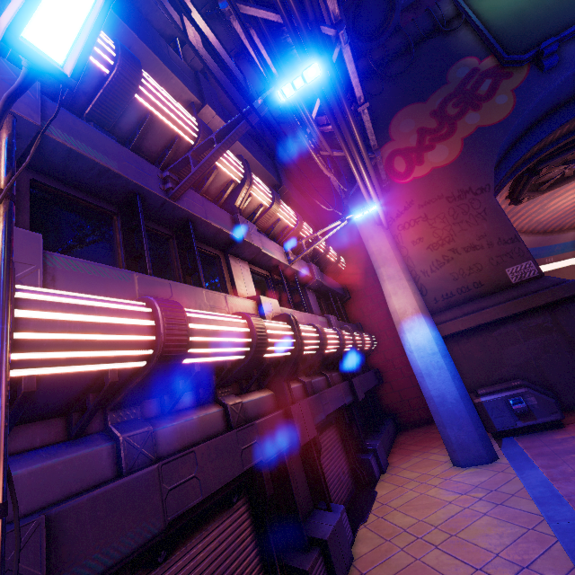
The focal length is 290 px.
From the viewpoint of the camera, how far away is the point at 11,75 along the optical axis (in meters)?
3.31

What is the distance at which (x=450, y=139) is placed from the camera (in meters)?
13.3

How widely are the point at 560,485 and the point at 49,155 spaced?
10.6m

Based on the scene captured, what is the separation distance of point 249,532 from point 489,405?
335 inches

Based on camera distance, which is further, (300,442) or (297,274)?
(297,274)

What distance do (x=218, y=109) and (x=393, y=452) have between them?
1369 cm

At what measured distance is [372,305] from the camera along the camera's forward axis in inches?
615

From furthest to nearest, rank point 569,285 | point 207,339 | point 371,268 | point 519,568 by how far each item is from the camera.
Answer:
point 371,268
point 569,285
point 519,568
point 207,339

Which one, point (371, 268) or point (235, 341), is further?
point (371, 268)

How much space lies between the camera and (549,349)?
33.4ft

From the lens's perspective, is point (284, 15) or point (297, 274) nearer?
point (284, 15)

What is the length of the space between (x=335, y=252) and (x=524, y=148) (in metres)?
10.5

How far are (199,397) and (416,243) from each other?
471 inches

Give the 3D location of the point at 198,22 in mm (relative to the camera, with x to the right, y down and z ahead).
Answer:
(-3673, -10908, 11812)

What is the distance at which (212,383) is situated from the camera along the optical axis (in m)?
4.43

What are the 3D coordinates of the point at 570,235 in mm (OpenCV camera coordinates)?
(35155, -6407, 35656)

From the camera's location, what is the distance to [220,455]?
3.92m

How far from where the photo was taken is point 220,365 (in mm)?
4422

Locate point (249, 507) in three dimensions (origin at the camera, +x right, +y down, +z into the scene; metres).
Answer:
(-0.63, 3.64, 4.76)

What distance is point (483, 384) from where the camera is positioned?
1086 cm

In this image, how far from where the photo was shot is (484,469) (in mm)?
7469

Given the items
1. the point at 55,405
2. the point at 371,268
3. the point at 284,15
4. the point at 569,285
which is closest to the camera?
the point at 55,405

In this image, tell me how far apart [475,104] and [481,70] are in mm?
1709
